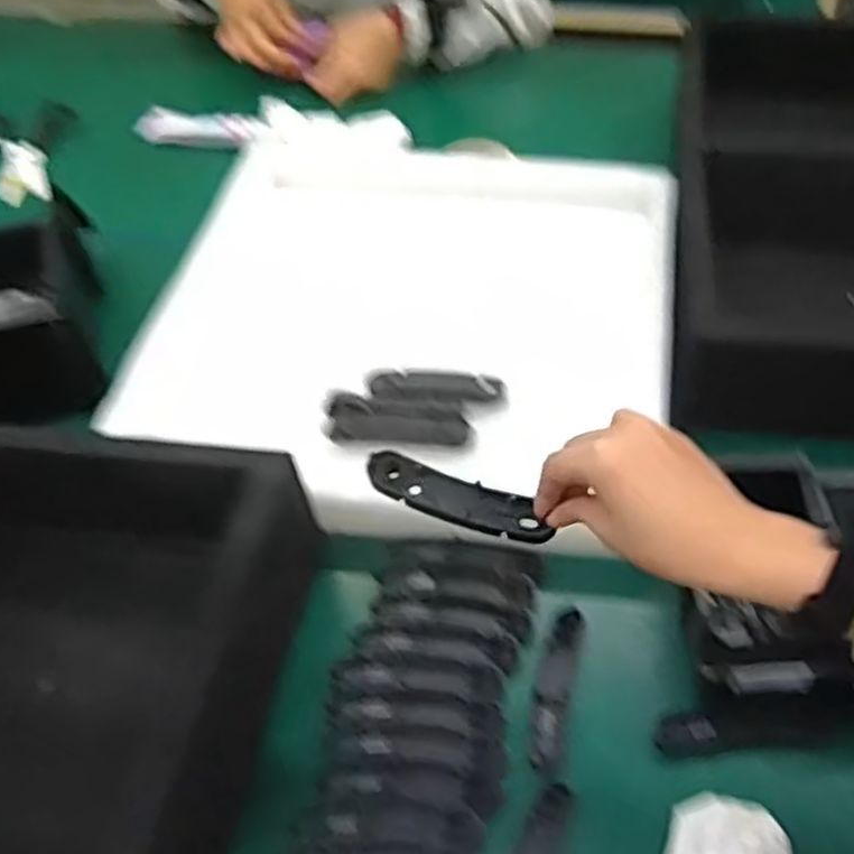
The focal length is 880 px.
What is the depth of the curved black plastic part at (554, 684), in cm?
62.9
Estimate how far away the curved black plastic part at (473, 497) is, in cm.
54.2
